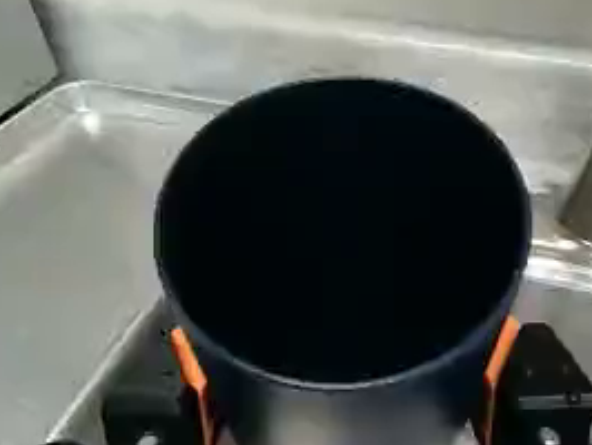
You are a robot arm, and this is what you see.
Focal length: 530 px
(1) Which lies at the greater depth: the point at x=45, y=172 or the point at x=143, y=399?
Solution: point at x=45, y=172
(2) The point at x=548, y=116: how much farther than the point at x=292, y=165? Measure in centimeters. Digits only.
Solution: 24.8
(3) Estimate how far the point at x=143, y=399 lies from the point at x=548, y=116 in the physical scene. Measure in centimeters. Digits only.
Solution: 38.1
(4) Let me check the distance from the point at x=292, y=165 to the point at x=185, y=85. Measure in centimeters. Digits only.
Solution: 39.0
